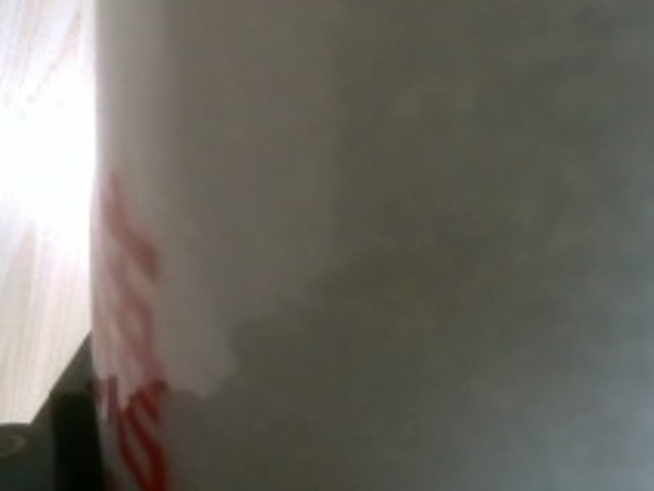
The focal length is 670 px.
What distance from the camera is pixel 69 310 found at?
0.278 meters

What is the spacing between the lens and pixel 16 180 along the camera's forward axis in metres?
0.232

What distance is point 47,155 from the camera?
24.7 centimetres

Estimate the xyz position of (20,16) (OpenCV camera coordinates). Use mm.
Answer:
(-103, -77, 222)

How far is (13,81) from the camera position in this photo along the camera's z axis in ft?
0.730

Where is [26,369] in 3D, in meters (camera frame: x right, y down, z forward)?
(-0.119, 0.049, 0.254)

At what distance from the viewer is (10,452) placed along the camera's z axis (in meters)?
0.078

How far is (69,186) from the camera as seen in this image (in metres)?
0.264

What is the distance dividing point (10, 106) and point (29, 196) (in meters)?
0.034

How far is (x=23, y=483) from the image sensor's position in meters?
0.072

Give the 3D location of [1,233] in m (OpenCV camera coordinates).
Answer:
(-0.114, -0.004, 0.227)

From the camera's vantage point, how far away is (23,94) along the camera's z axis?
0.228 m

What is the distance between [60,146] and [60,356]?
89 millimetres

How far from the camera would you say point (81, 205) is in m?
0.275
